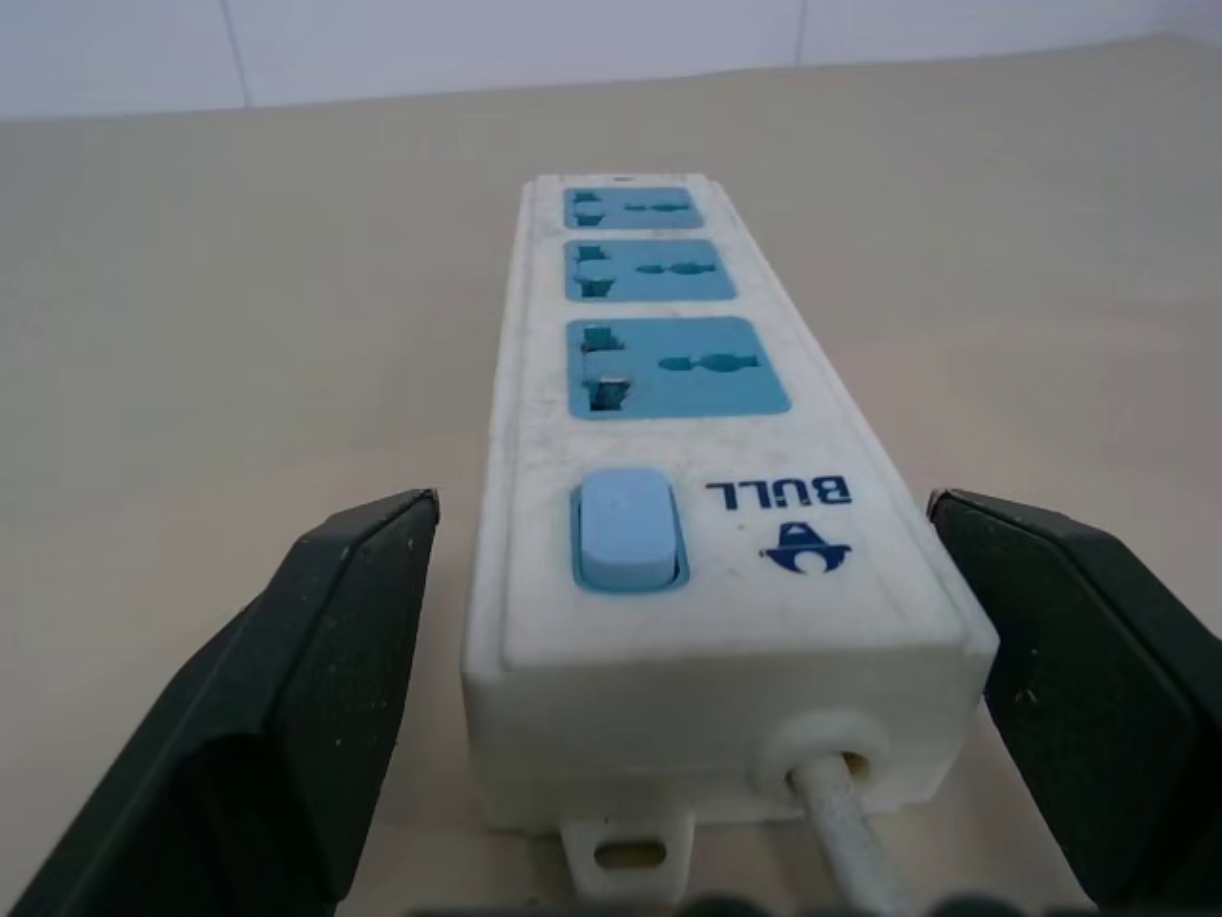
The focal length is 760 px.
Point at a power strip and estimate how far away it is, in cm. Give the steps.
Location: (716, 574)
Edge pixels: (479, 532), (946, 550)
Apparent span = √((946 − 479)² + (550 − 532)²) = 467 px
Real span ≈ 5.3 cm
Distance = focal length × real span ÷ apparent span = 760 × 5.3 ÷ 467 = 8.6 cm
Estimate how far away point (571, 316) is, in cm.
13.2
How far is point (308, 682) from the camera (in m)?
0.06
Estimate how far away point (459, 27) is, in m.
0.42
